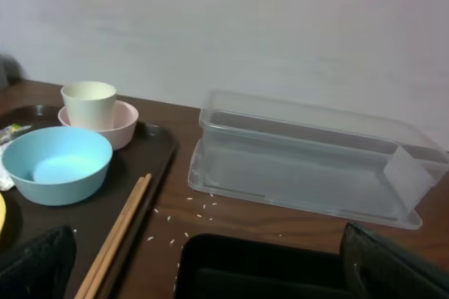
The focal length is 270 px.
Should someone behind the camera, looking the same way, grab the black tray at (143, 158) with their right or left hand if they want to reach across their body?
Right
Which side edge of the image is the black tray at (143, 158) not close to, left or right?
Right
